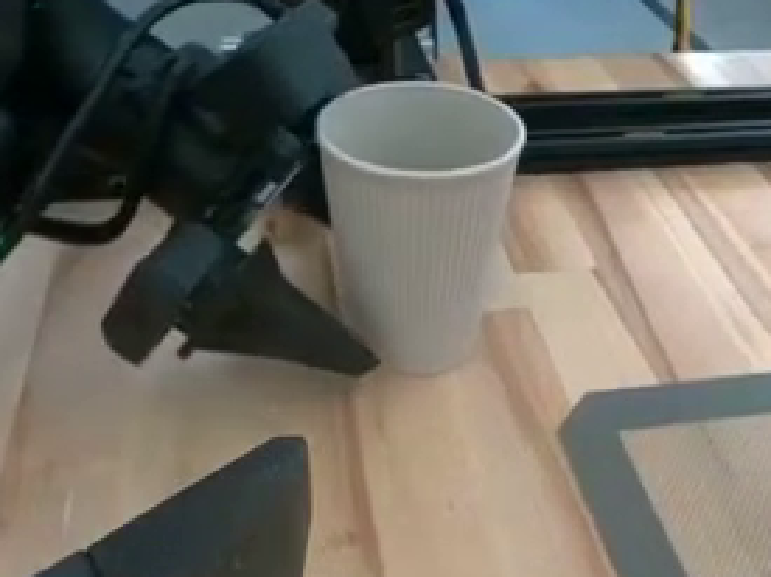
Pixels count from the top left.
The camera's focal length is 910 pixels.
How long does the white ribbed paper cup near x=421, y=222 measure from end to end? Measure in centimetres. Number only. 12.8
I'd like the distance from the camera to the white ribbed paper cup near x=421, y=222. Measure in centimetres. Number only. 35.5
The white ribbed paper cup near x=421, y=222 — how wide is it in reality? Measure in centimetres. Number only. 7.0
